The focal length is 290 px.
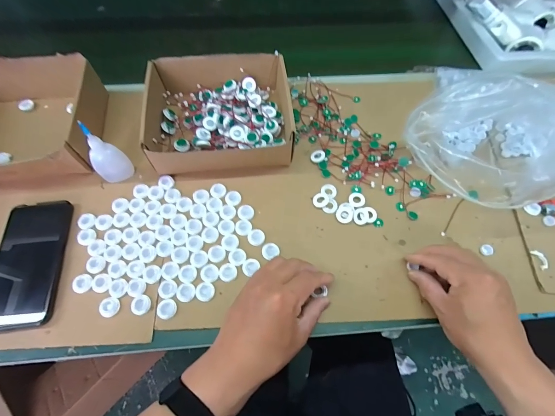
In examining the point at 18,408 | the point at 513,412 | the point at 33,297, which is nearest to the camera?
the point at 513,412

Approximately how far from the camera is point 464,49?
631 millimetres

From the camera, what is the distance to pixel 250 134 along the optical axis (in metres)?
0.45

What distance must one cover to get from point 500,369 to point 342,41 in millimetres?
771

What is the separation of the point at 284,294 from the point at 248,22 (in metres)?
0.67

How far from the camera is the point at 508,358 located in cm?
28.0

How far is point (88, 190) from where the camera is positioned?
430 mm

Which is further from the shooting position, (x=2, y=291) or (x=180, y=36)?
(x=180, y=36)

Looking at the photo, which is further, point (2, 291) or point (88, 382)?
point (88, 382)

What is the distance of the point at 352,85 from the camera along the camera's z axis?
0.55m

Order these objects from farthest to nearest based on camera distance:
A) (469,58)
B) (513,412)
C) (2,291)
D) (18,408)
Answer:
(18,408) > (469,58) > (2,291) > (513,412)

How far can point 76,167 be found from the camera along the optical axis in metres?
0.41

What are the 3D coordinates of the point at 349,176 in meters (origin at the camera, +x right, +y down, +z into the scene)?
(0.110, -0.047, 0.447)

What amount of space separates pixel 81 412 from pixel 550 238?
3.253 ft

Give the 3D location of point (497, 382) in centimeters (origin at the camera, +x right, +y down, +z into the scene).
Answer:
(21.0, 16.6, 28.1)

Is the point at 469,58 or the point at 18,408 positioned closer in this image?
the point at 469,58

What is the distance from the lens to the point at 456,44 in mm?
649

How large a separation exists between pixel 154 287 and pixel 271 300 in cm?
16.3

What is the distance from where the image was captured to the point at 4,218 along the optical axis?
15.56 inches

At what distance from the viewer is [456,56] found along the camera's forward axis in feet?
2.04

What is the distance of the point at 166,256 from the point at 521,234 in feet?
1.59

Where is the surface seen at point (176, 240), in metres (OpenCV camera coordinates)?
(-0.136, 0.044, 0.396)

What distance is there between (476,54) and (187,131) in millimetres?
584
